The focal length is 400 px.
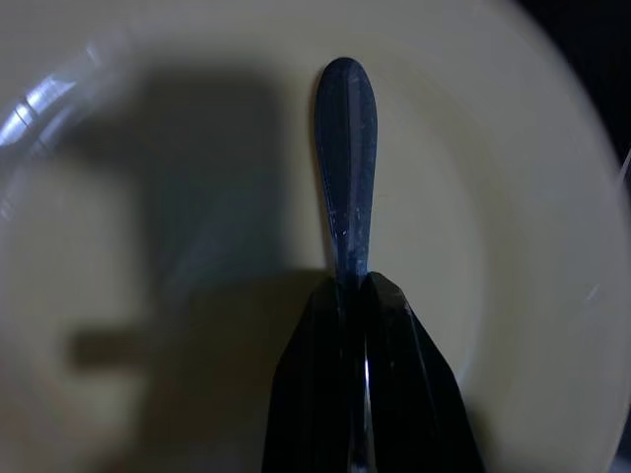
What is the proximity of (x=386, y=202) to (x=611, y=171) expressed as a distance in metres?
0.068

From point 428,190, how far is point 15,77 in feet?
0.348

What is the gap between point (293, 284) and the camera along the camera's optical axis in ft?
0.348

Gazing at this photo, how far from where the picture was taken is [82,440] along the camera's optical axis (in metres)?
0.096

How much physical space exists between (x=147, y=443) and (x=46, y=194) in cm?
6.7

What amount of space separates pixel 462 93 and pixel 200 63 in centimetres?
7.3

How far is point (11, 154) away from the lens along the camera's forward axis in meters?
0.095

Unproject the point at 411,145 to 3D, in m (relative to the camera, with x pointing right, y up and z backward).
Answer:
(0.026, 0.024, -0.112)

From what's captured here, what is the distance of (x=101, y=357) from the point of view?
0.324ft

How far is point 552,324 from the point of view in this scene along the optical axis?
115 millimetres

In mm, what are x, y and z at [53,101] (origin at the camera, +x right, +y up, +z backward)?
(-65, 32, -96)

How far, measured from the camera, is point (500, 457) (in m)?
0.109

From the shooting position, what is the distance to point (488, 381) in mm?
113

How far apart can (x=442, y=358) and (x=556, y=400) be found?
64 millimetres

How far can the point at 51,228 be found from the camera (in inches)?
3.83

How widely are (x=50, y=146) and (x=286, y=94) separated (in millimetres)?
60

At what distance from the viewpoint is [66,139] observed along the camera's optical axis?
0.322 feet

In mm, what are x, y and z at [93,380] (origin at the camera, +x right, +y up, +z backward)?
(-57, -37, -98)
